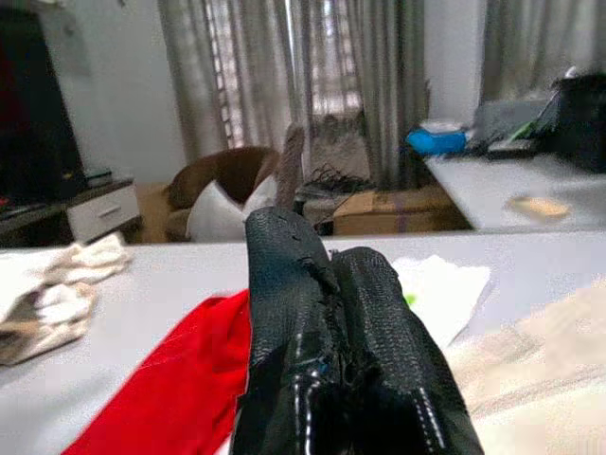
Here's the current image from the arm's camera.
### Is point (489, 312) nearer to the point the photo was taken from than point (581, 427)?
[1] No
[2] Yes
1

### Is point (311, 287) nearer to the point the photo was taken from than point (454, 314)?
[1] Yes
[2] No
1

### Is point (504, 417) nearer to the point the photo was taken from than point (58, 289)?
[1] No
[2] Yes
2

### 1600 millimetres: is point (456, 203) farther than that from the camera?
[1] No
[2] Yes
1

### What's the straight distance from point (454, 314) over to point (58, 289)?
[1] 540 millimetres
[2] 312 millimetres
1

### How far is point (311, 287) away from point (504, 417)?
[1] 60 millimetres
[2] 198 millimetres
[3] 90 millimetres
[4] 133 millimetres
2

